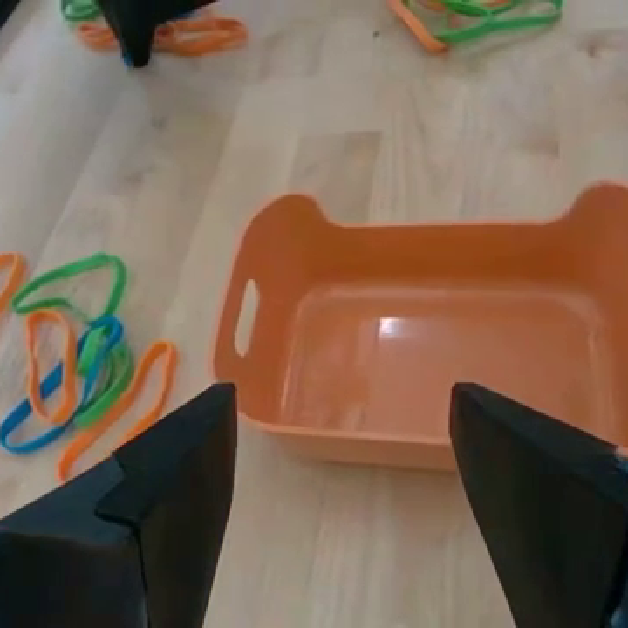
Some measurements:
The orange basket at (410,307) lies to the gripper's right.
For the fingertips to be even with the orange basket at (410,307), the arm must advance 14.5 centimetres.
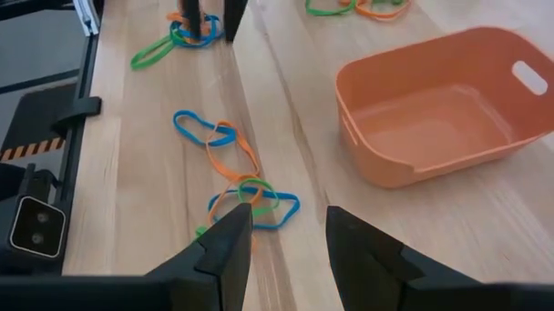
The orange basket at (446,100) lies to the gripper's right.
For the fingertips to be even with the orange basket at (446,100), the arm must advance 18.7 centimetres.
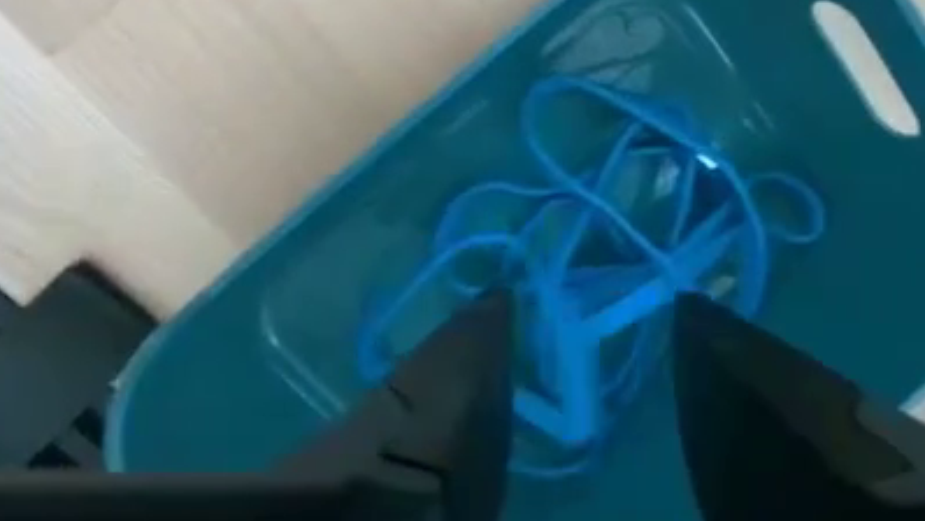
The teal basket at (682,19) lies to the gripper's right.
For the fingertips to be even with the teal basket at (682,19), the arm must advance 8.6 centimetres.
